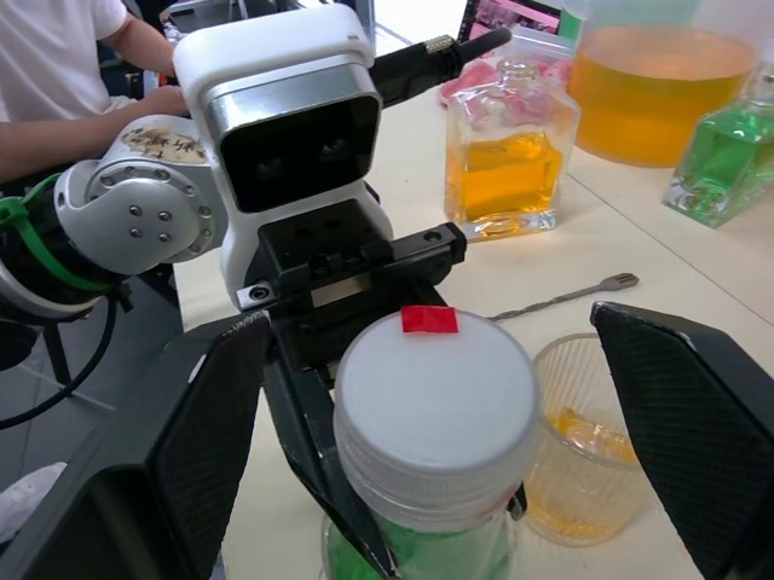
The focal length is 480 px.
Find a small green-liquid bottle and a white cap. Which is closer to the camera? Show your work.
Small green-liquid bottle: at (723, 174), depth ≈ 40.8 cm
White cap: at (437, 413), depth ≈ 8.5 cm
Comparison: 8.5 < 40.8
Closer: white cap
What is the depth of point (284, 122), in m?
0.11
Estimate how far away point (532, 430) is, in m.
0.09
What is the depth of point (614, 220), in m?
0.44
